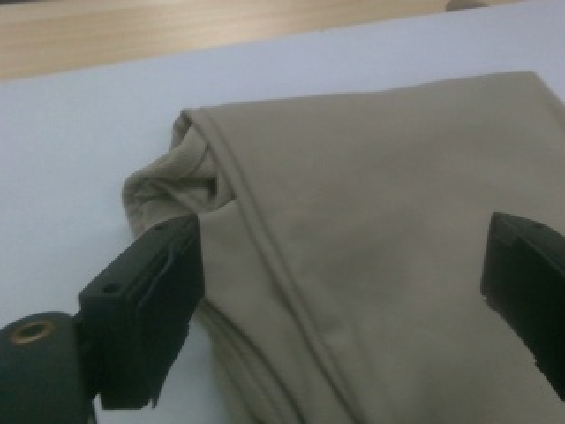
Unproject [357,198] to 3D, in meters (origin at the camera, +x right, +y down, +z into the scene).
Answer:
(0.025, -0.004, 0.125)

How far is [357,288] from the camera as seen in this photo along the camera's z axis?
11.0cm

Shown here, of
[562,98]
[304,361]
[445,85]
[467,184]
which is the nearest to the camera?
[304,361]

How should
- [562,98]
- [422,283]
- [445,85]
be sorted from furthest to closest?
[562,98], [445,85], [422,283]

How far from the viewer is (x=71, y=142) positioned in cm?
17.0

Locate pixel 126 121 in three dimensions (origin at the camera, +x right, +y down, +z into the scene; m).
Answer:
(-0.071, -0.041, 0.178)

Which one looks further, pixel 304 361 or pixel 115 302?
pixel 304 361

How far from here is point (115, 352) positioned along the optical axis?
64mm

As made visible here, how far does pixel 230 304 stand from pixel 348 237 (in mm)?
41

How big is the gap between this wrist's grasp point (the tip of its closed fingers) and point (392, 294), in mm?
24

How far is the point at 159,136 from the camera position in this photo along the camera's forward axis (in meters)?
0.175

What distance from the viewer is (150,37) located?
0.793ft

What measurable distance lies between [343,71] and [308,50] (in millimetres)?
25

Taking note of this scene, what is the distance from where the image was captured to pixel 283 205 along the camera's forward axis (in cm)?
11.3

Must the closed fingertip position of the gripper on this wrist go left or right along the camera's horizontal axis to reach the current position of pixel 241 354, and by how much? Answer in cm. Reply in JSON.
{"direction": "left", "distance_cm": 2.7}

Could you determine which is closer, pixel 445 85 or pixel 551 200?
pixel 551 200

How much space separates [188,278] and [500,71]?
22.6 centimetres

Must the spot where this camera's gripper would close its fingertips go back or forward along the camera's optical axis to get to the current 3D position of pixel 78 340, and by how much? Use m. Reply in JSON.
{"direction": "back", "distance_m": 0.050}

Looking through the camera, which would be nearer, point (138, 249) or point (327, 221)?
point (138, 249)

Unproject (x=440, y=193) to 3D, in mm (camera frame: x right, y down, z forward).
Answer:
(60, -7, 141)

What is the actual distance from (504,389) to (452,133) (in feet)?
0.372

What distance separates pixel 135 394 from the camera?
64 millimetres

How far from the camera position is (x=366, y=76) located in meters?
0.208

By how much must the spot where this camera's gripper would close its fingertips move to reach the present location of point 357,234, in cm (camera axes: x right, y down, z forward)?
(0.7, -0.1, 0.6)

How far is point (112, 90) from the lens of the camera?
0.615 ft

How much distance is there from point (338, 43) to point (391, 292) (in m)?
0.164

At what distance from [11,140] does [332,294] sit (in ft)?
0.497
